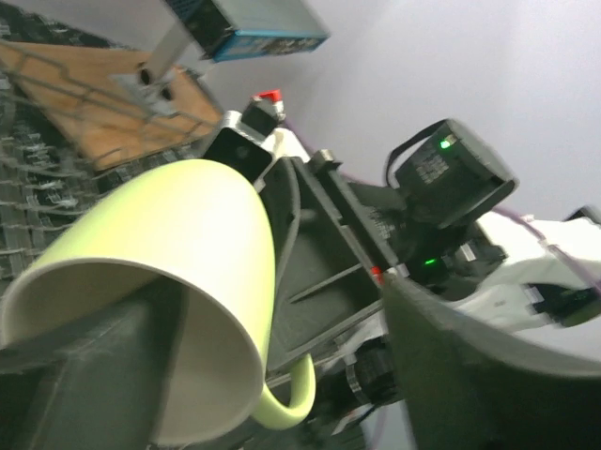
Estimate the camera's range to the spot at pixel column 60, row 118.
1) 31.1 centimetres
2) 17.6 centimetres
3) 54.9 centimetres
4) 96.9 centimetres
3
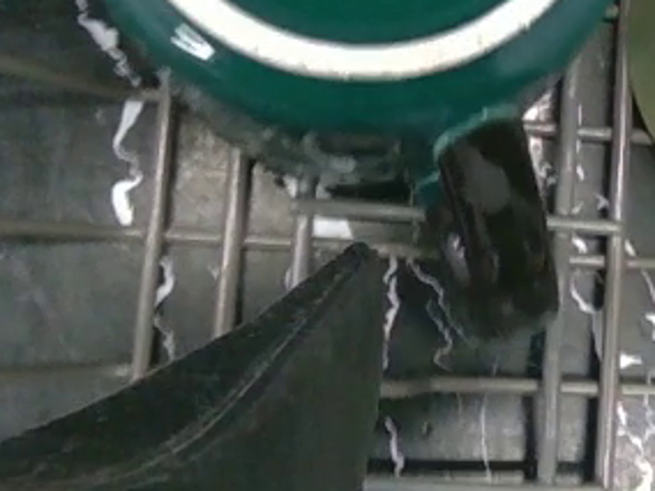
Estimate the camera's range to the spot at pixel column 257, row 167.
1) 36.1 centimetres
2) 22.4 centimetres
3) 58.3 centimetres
2
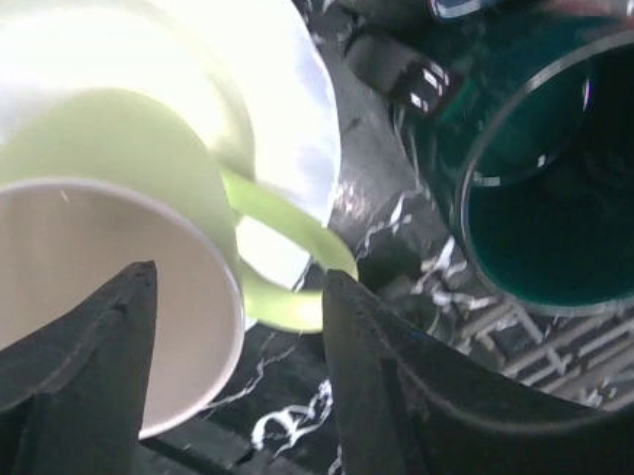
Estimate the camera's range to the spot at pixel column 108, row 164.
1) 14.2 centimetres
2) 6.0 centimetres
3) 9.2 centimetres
1
